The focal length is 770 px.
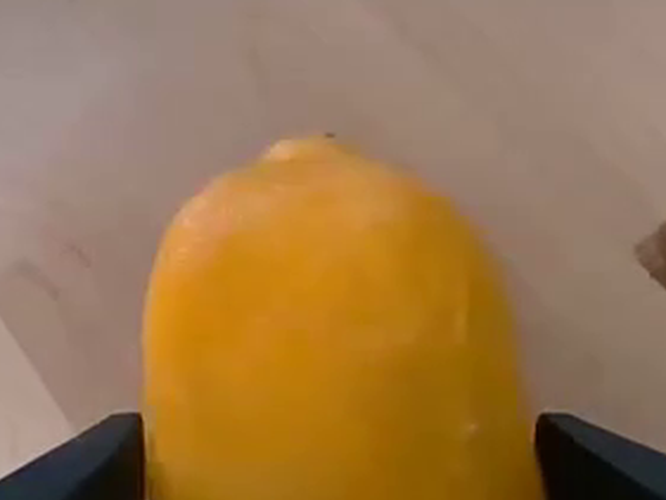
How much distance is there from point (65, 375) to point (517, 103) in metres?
0.095

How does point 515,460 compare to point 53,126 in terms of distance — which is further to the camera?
point 53,126

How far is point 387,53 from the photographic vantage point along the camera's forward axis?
153 mm

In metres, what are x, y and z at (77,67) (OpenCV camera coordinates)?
(-0.052, -0.037, 0.155)

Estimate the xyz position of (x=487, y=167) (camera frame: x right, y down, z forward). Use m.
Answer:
(0.027, -0.015, 0.142)

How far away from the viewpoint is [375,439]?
81 mm

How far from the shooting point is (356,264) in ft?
0.285

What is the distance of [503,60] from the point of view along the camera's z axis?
15.1 centimetres

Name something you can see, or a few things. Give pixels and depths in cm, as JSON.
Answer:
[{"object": "orange-yellow lemon", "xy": [340, 439], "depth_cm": 8.1}]

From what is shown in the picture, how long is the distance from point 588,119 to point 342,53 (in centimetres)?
4.7

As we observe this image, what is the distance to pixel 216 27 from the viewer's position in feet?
0.517

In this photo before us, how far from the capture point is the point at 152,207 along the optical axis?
142 mm

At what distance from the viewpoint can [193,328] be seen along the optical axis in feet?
0.294

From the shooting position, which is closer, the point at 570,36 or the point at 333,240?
the point at 333,240

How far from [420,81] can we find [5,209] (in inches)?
3.24

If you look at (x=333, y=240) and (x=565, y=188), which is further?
(x=565, y=188)

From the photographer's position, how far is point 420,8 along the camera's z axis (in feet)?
0.515
